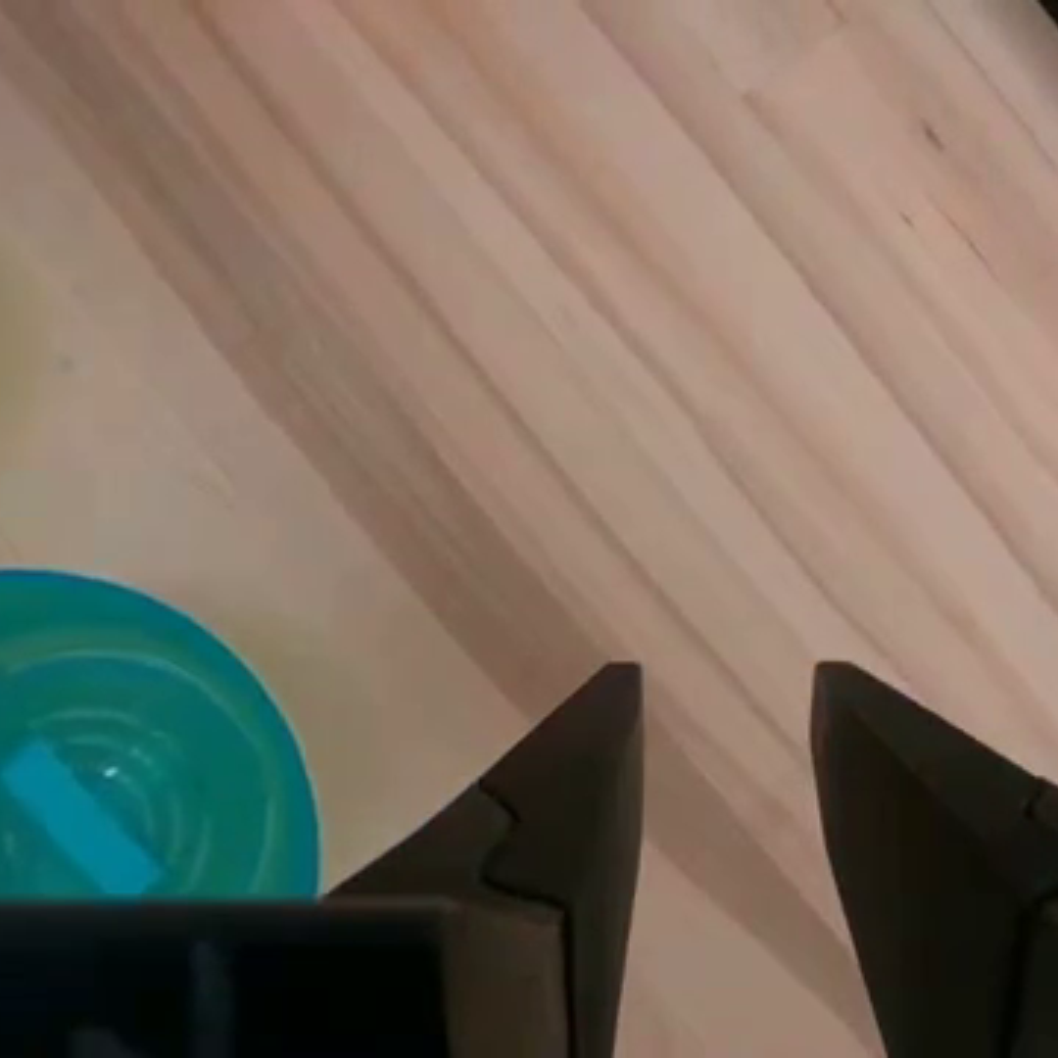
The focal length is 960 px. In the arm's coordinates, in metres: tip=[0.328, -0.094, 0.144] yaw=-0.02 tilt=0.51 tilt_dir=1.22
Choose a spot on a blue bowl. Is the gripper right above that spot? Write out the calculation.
Blue bowl: pixel (16, 777)
Where the gripper would land: (586, 671)
Error right in the image ~ -0.138 m
Error up in the image ~ -0.026 m
Image right, in the arm's axes = (cos(yaw), sin(yaw)) = (cos(-0.02), sin(-0.02)) = (1.000, -0.020)
Image up, in the arm's axes = (-sin(yaw), cos(yaw)) = (0.020, 1.000)
Move = error right * image right + error up * image up = -0.138 * (1.000, -0.020) + (-0.026) * (0.020, 1.000) = (-0.139, -0.023) m
Target = tip + move = (0.328, -0.094) + (-0.139, -0.023) = (0.189, -0.117) m
Distance to move = sqrt((-0.139)**2 + (-0.023)**2) = 0.141 m
Lined up (within 0.02 m)? 0.141 >= 0.02, so no
